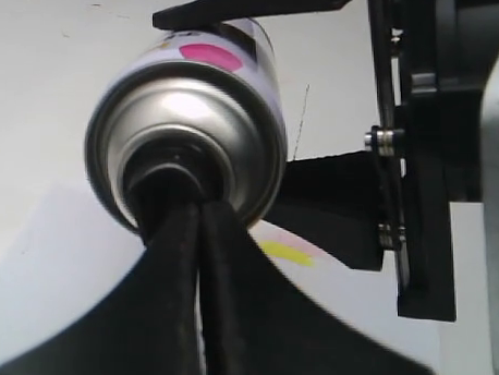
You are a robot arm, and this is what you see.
In camera terms, does the TCP go up or down to point at the black nozzle at pixel (x=162, y=179)?
Shift up.
How do I reposition the tool tip sideways and up or down so it's aimed at the can at pixel (x=197, y=117)?
1 mm to the left and 20 mm up, roughly.
How far sideways must you move the gripper to be aligned with the black nozzle at pixel (x=162, y=179)?
About 10 mm to the left.
Tool tip moves 20 mm along its heading. Still short of the can at pixel (x=197, y=117) afterwards? Return a boolean.
true
